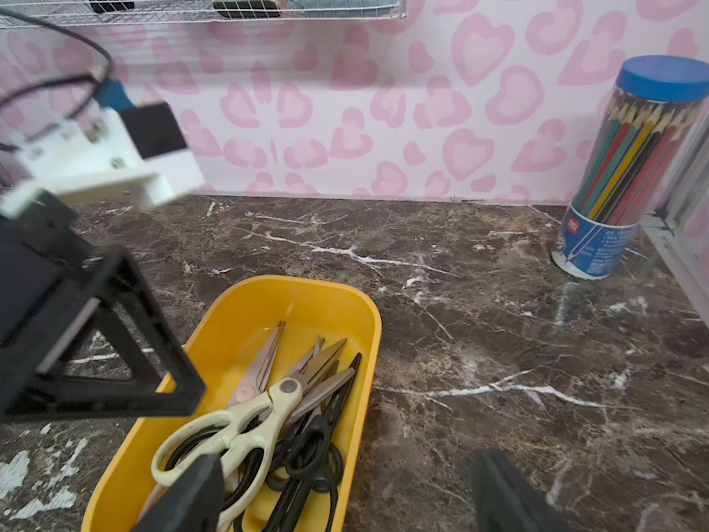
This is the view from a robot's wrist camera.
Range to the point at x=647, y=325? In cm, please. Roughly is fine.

38 cm

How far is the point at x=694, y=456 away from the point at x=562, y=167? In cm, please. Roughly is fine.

37 cm

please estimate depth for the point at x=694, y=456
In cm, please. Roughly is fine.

29 cm

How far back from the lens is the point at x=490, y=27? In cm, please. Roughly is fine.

45 cm

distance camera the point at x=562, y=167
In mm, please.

545 mm

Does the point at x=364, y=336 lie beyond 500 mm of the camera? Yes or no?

No

